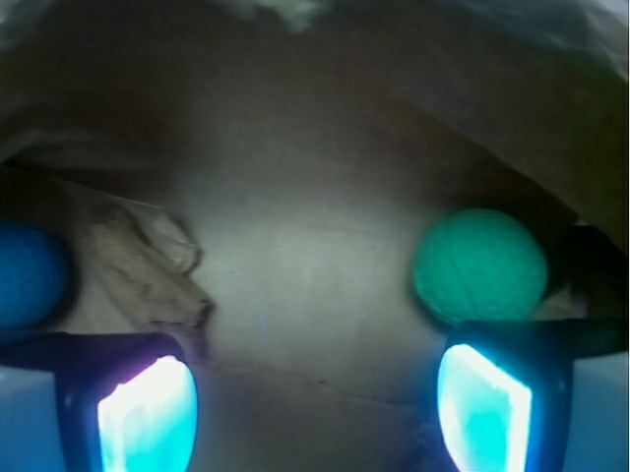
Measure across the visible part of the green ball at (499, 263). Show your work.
Actual span ≈ 4.1 cm
Opposite edges: (410, 269), (548, 261)
Apparent span = √((548 - 410)² + (269 - 261)²) = 138 px
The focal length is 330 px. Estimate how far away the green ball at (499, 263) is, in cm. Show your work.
Distance = focal length · actual span / apparent span = 330 · 4.1 / 138 = 9.8 cm
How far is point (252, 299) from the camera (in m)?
0.129
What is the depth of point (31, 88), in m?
0.097
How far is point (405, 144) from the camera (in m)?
0.112
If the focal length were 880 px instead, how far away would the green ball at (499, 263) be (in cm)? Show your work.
Distance = focal length · actual span / apparent span = 880 · 4.1 / 138 = 26.1 cm
